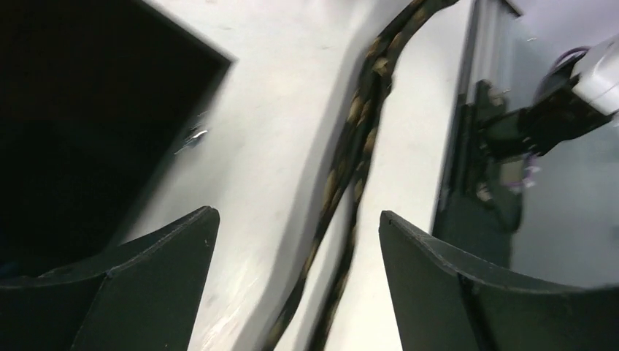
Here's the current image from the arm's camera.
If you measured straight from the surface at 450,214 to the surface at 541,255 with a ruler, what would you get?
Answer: 0.198 m.
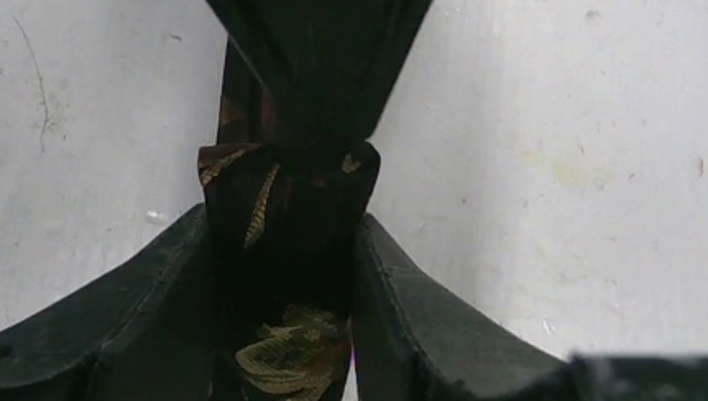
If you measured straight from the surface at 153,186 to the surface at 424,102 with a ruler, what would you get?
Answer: 0.084 m.
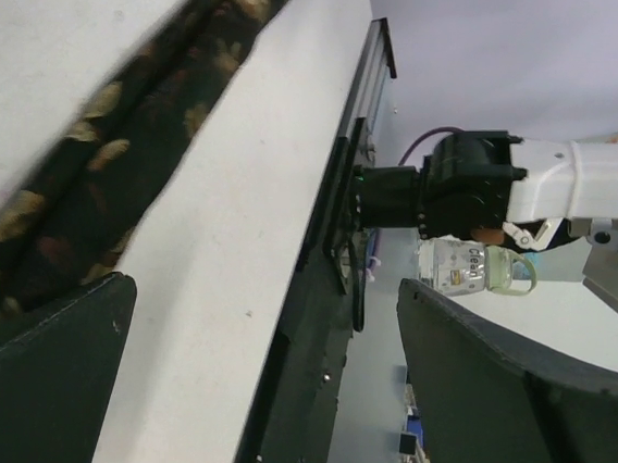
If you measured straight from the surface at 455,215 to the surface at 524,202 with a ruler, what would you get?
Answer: 0.056 m.
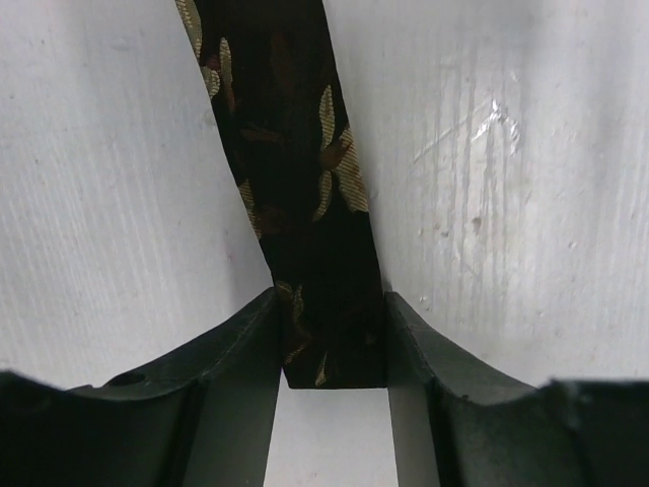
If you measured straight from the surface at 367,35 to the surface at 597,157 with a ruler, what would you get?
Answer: 0.080 m.
